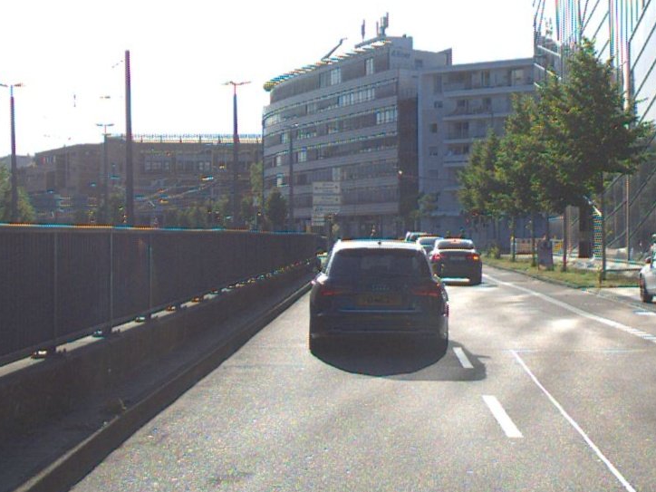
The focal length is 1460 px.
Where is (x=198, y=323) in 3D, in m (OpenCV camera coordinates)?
(-1.71, 0.97, 19.57)

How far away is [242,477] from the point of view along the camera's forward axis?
29.7 feet

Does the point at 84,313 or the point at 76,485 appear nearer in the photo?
the point at 76,485

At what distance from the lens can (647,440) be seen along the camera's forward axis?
10.8 m

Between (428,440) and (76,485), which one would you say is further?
(428,440)

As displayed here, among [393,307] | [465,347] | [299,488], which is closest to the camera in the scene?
[299,488]

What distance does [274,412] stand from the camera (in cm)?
1221

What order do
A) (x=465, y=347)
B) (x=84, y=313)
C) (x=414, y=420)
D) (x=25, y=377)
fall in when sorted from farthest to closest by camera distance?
1. (x=465, y=347)
2. (x=84, y=313)
3. (x=414, y=420)
4. (x=25, y=377)

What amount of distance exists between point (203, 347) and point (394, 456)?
743 centimetres

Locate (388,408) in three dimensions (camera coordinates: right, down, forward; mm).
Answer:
(523, 1340, 12672)

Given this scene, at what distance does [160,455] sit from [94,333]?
12.8 feet

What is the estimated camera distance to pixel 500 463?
31.7 ft

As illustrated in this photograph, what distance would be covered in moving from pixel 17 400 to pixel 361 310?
854cm

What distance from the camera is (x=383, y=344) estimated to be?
1967 centimetres

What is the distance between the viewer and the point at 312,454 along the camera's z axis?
392 inches

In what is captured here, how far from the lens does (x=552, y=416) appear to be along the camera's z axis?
12297mm

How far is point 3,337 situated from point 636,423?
198 inches

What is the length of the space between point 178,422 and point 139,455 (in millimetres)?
1659

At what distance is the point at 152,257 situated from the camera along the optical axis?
16.8 m

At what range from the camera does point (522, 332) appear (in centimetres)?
2205

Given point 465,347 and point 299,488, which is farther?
point 465,347

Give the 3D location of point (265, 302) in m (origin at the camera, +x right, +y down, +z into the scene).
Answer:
(-1.19, 1.02, 28.13)

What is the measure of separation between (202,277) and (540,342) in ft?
16.4
